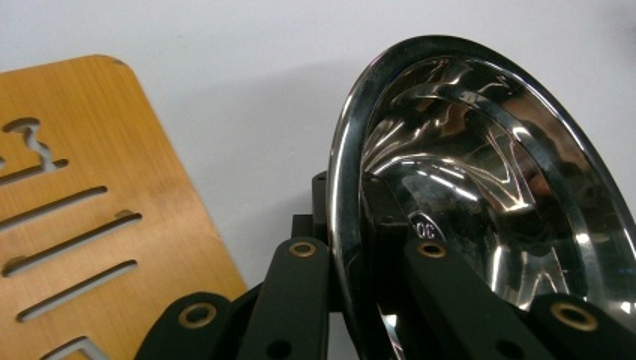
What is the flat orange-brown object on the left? It is a thin board or panel with rounded corners and slots cut through it.
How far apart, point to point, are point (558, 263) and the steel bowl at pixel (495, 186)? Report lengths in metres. Approx. 0.046m.
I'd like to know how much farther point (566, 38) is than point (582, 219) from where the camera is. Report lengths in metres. Approx. 0.139m.
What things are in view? A shiny metal bowl, a flat orange-brown piece with cutouts, black gripper fingers and a pale surface.
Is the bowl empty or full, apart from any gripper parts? The bowl is empty.
